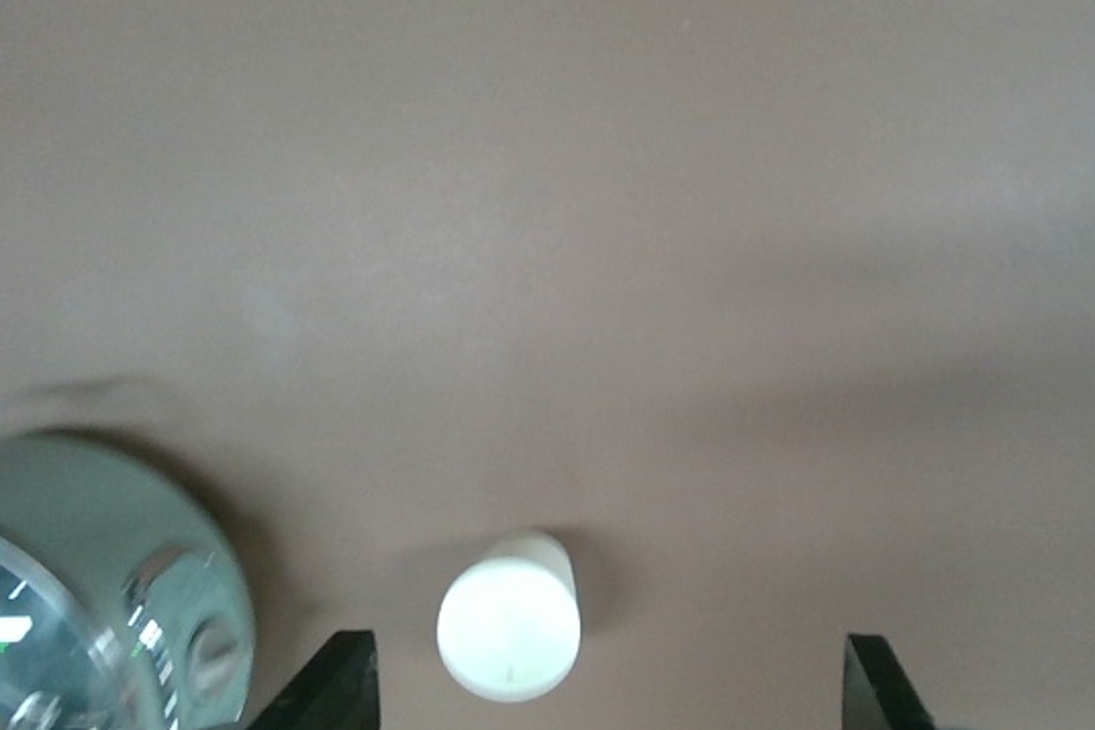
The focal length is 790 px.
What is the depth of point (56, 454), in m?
0.440
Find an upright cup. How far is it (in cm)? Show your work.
Location: (507, 620)
Edge pixels: (435, 630), (579, 609)
Apparent span = √((579 - 435)² + (630 - 609)²) = 146 px
Real span ≈ 7.9 cm
Distance = focal length × real span / apparent span = 790 × 7.9 / 146 = 42.7 cm
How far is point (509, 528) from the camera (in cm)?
50.9
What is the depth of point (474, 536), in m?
0.509
